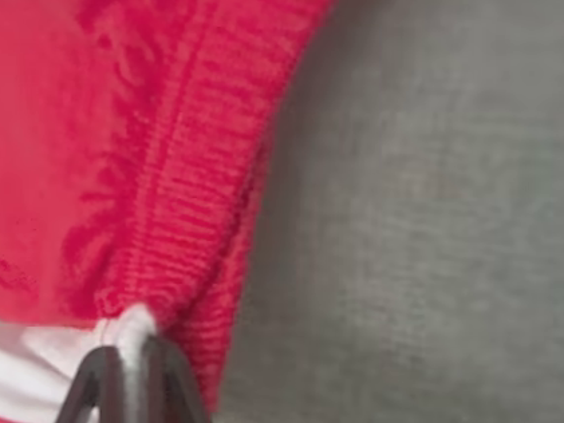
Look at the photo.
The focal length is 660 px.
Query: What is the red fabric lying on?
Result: The red fabric is lying on a grey surface.
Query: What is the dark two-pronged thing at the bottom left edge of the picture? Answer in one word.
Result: Gripper
Query: How much is the distance from the garment at (x=18, y=39) to point (x=186, y=233)? [inches]
Result: ~2.3 inches
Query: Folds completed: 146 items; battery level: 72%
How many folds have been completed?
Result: 146 items have been folded.
Query: Depth to the garment at (x=18, y=39), please. [inches]
Result: ~5.3 inches
Query: Are the camera and point (x=503, y=344) separated by more than 8.8 inches?
Result: no
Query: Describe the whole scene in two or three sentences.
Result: A bright red piece of fabric with a ribbed band along its edge lies on a plain grey, cloth-like surface. Some white material and the dark tips of what looks like a gripper are at the bottom left. The picture is rather blurry.
